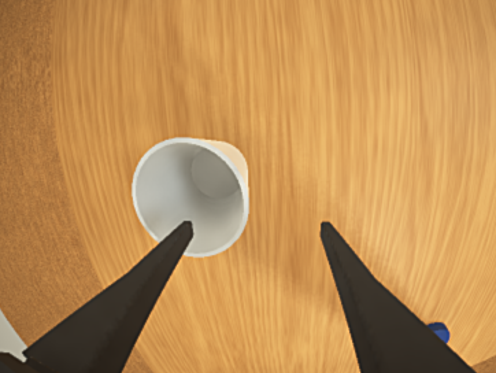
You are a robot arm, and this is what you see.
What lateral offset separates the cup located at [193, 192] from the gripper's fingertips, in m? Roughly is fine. Left 0.06 metres.
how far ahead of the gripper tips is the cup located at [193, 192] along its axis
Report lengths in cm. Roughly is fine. About 9 centimetres.
